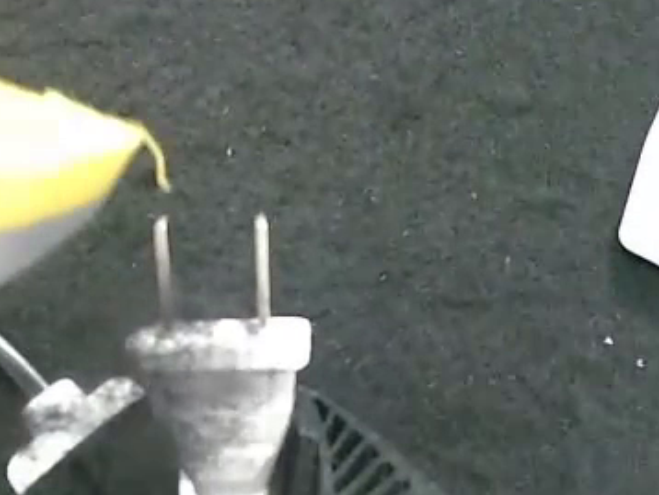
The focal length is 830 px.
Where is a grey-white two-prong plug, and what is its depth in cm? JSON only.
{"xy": [218, 379], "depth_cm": 11.2}
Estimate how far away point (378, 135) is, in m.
0.194
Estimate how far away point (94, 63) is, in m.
0.185
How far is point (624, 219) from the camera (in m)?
0.196
